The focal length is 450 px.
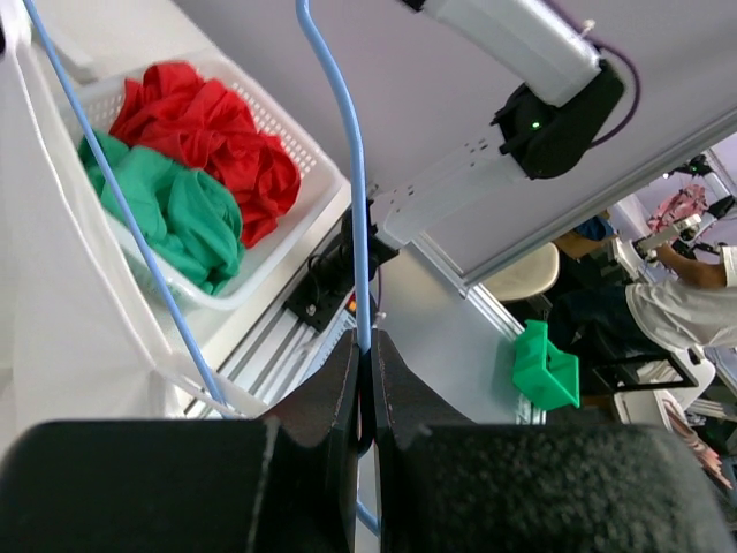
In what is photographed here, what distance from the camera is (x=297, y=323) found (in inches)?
24.96

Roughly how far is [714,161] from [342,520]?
2.785m

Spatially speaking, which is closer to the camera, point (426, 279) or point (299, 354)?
point (299, 354)

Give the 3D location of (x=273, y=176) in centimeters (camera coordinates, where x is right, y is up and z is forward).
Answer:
(-13.3, 14.6, 61.7)

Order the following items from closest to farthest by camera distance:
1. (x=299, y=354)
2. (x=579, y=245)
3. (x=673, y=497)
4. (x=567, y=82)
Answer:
(x=673, y=497), (x=567, y=82), (x=299, y=354), (x=579, y=245)

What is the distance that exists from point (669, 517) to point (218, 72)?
0.724 metres

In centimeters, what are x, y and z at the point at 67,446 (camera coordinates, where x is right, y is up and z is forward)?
(-2.2, -1.2, 3.3)

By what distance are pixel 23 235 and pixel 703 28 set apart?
796 millimetres

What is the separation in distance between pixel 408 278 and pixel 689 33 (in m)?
0.552

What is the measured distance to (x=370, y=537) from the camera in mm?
542

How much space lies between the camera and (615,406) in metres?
2.219

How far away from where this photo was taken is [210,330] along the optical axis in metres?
0.541

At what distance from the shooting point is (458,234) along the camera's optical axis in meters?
0.931

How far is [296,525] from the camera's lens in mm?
50

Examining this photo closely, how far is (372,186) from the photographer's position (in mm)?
922

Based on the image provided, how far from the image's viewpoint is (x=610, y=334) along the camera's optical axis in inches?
77.66

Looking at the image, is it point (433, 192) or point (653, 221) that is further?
point (653, 221)

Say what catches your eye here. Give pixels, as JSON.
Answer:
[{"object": "blue hanger", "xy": [357, 173]}]
